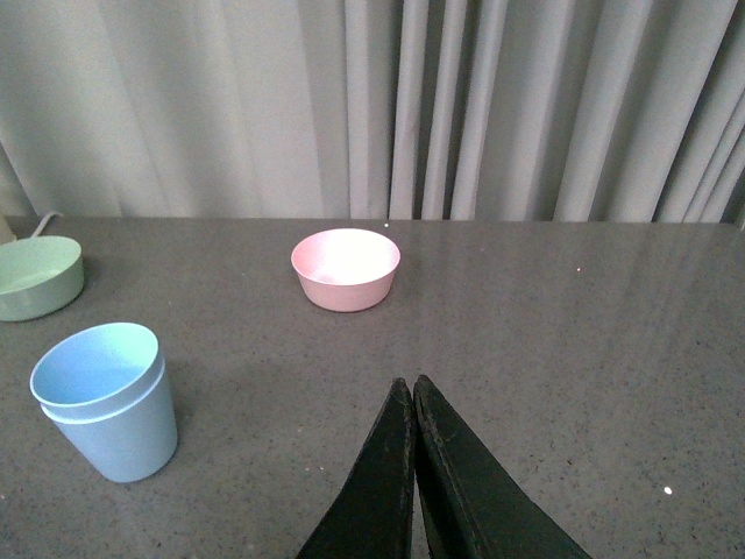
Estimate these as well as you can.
the cup located at column 99, row 383 longest visible dimension - 111 millimetres
depth to the cup located at column 99, row 383 - 330 millimetres
